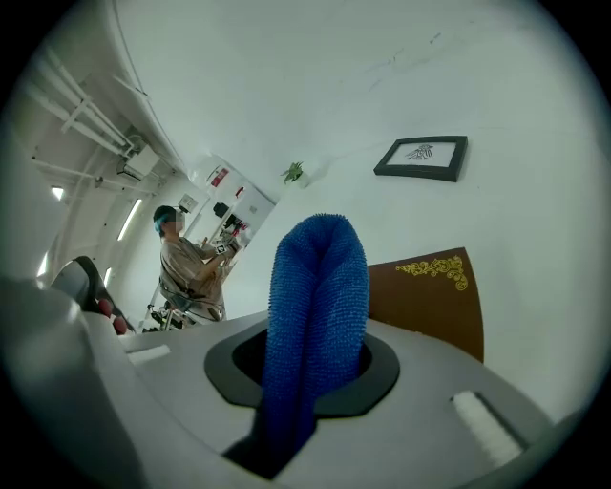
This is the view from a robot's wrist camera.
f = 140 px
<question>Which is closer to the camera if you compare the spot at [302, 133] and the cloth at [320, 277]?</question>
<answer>the cloth at [320, 277]</answer>
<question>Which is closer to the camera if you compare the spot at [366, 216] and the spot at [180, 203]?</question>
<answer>the spot at [366, 216]</answer>
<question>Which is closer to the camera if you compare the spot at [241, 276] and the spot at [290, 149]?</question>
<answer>the spot at [241, 276]</answer>
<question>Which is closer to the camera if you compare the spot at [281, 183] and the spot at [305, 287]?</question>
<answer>the spot at [305, 287]</answer>
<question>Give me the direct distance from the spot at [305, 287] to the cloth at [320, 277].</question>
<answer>~1.0 cm</answer>
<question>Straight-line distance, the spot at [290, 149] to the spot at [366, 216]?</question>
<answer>~46.4 cm</answer>
